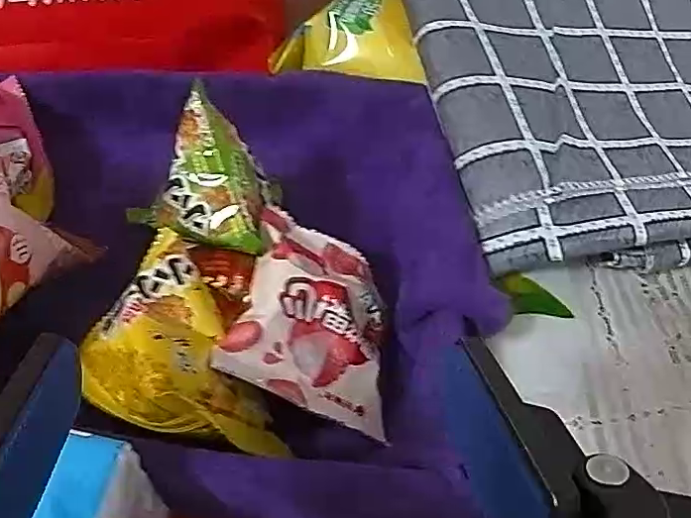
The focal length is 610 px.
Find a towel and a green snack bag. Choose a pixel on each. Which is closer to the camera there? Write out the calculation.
Towel: at (647, 91), depth ≈ 28.2 cm
Green snack bag: at (212, 198), depth ≈ 22.5 cm
Compare the depths: 22.5 < 28.2
Closer to the camera: green snack bag
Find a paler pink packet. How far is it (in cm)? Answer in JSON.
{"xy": [306, 337], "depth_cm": 19.3}
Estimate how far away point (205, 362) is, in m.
0.17
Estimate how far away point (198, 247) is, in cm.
22.7
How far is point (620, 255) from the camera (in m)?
0.24
